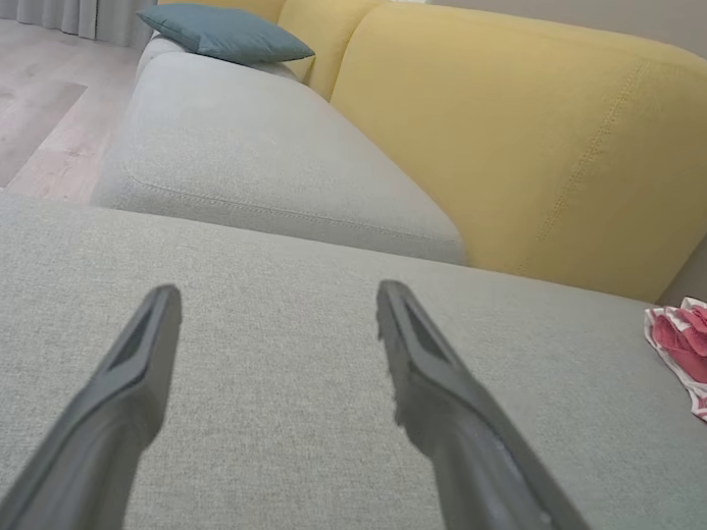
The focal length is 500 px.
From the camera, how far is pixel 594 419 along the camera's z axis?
380 mm

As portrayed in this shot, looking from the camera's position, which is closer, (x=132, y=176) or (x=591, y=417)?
(x=591, y=417)

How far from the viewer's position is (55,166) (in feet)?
4.297

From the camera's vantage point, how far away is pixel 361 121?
4.588 ft

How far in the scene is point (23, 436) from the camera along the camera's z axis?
21.0cm

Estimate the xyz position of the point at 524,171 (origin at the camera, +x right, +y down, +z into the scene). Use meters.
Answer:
(0.254, -0.141, 0.793)

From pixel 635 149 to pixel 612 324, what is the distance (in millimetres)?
285

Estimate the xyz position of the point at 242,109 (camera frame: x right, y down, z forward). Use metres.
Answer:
(-0.216, -0.305, 0.949)

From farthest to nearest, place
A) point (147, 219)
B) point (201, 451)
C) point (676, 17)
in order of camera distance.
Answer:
point (676, 17), point (147, 219), point (201, 451)

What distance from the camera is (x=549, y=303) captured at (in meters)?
0.560

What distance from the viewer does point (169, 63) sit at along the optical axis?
124.2 centimetres

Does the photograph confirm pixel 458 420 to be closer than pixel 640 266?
Yes

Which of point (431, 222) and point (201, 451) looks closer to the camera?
point (201, 451)

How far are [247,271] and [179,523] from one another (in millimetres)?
223

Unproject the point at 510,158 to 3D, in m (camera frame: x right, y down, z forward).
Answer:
(0.243, -0.168, 0.825)

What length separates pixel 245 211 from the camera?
649 millimetres

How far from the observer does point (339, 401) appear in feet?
0.997

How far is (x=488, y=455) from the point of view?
70mm

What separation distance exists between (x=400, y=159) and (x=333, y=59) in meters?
0.761

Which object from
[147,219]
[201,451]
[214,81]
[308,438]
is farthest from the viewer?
[214,81]

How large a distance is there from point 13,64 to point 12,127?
3.119 feet

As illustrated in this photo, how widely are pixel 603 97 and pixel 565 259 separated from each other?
9.08 inches

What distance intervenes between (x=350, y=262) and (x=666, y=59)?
0.545 m
